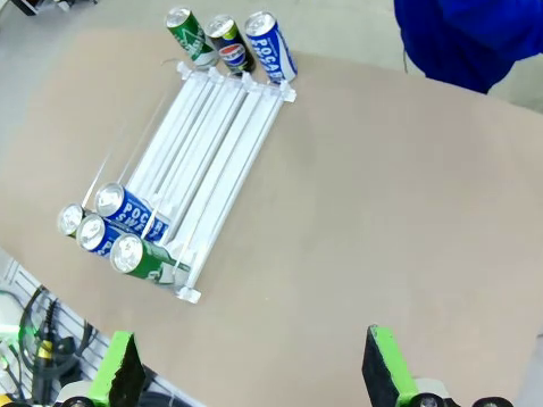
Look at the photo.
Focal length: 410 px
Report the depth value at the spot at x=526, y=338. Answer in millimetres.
446 mm

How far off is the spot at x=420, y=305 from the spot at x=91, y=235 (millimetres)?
455 mm

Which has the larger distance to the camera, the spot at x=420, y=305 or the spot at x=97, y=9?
the spot at x=97, y=9

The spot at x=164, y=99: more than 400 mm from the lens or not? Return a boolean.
true

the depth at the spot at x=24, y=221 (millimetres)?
798 mm

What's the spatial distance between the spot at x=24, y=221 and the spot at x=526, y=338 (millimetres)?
954 mm

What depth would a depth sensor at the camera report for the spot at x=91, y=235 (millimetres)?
534 mm

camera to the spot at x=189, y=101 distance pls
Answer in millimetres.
741 mm

